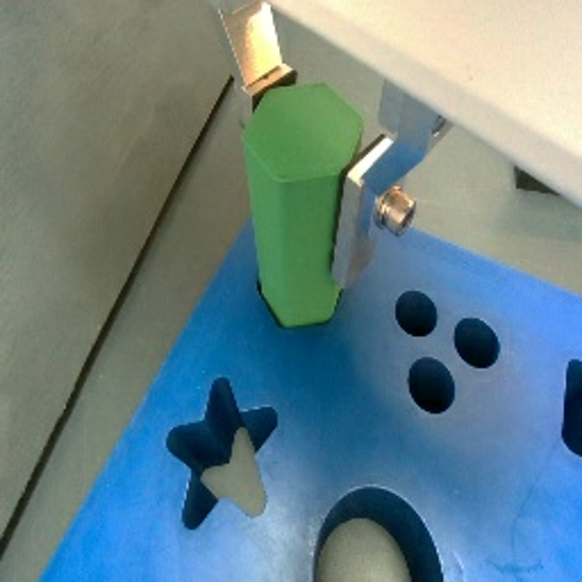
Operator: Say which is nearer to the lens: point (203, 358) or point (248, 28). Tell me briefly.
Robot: Pretty sure it's point (248, 28).
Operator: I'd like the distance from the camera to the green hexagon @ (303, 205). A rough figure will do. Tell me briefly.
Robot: Its depth is about 12 cm.
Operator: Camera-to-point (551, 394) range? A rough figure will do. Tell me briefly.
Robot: 14 cm.
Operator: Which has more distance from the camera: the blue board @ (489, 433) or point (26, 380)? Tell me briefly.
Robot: Point (26, 380) is more distant.
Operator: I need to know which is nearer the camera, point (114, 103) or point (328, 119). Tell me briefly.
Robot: That's point (328, 119).
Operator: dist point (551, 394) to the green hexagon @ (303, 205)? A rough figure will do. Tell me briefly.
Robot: It's about 12 cm.
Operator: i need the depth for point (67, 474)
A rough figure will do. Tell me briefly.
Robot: Approximately 19 cm.
